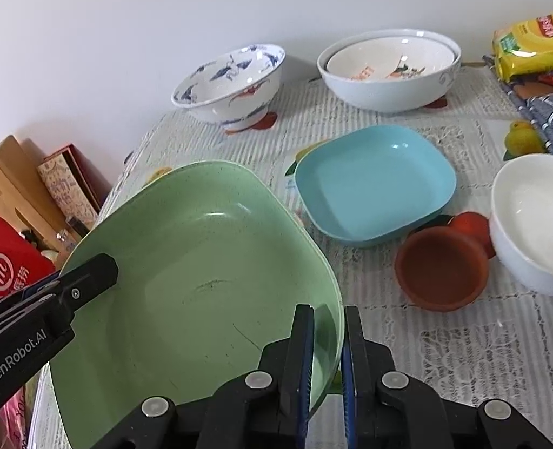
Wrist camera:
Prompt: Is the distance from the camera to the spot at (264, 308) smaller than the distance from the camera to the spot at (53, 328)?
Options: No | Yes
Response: No

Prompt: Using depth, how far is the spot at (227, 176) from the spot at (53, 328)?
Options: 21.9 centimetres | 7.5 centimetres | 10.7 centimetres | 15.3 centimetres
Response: 10.7 centimetres

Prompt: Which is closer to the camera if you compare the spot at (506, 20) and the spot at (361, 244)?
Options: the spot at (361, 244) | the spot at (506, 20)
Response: the spot at (361, 244)

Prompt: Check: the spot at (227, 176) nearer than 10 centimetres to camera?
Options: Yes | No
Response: No

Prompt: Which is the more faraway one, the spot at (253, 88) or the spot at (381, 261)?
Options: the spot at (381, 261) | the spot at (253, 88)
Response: the spot at (253, 88)

